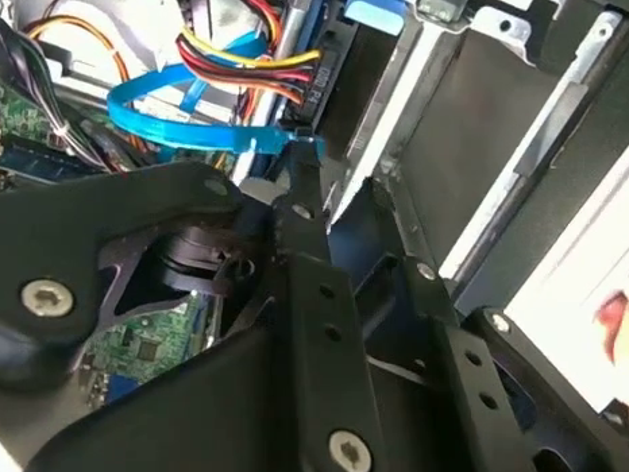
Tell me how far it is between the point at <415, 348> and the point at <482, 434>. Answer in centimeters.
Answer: 2.8
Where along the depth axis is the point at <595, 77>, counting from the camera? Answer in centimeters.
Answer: 15.0
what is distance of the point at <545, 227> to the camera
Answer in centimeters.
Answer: 17.3
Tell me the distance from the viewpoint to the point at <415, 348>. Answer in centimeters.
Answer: 10.4
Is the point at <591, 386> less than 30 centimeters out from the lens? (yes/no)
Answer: no
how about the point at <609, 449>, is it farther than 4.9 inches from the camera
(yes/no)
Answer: no
